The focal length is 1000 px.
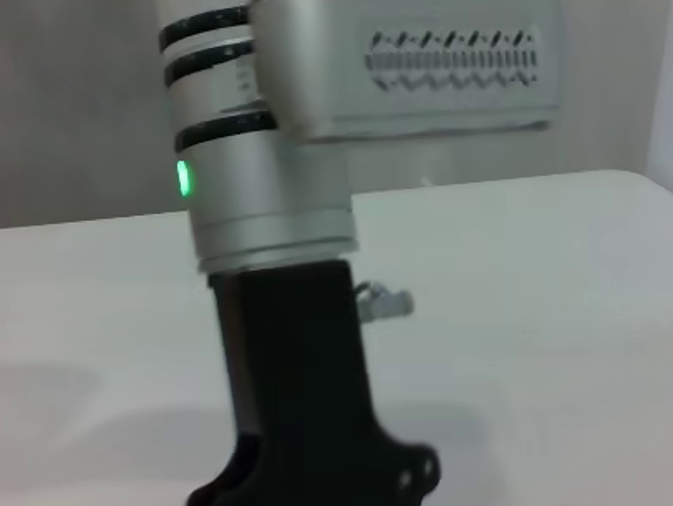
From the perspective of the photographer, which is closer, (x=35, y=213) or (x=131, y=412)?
(x=131, y=412)

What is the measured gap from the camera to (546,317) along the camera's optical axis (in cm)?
63.7

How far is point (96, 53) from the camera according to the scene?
1.99m

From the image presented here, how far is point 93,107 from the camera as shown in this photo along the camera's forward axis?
2.03m

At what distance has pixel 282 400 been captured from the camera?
12.16 inches

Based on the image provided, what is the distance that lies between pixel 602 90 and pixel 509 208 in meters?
0.43

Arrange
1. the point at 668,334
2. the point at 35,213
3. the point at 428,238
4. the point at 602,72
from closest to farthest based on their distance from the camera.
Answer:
the point at 668,334 < the point at 428,238 < the point at 602,72 < the point at 35,213

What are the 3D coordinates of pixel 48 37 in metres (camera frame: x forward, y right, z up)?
(1.944, -0.551, 0.414)

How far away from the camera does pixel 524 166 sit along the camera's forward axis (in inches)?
54.35

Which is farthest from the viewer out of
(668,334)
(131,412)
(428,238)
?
(428,238)

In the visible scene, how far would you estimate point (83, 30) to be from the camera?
1.96 m

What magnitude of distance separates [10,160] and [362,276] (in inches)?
59.13

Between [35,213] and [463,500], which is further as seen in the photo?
[35,213]

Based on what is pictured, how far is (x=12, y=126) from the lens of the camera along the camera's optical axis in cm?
199.5

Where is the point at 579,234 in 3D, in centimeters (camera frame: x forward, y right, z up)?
(75.4, 18.3, 1.4)

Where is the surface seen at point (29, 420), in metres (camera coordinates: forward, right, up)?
(0.536, -0.162, -0.088)

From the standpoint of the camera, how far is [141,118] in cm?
207.4

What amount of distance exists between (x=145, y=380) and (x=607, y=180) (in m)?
0.47

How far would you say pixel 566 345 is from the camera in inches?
23.80

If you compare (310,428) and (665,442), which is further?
(665,442)

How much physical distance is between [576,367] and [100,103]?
63.47 inches

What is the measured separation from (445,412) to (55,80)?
1.62 m

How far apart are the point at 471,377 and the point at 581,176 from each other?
0.35 meters
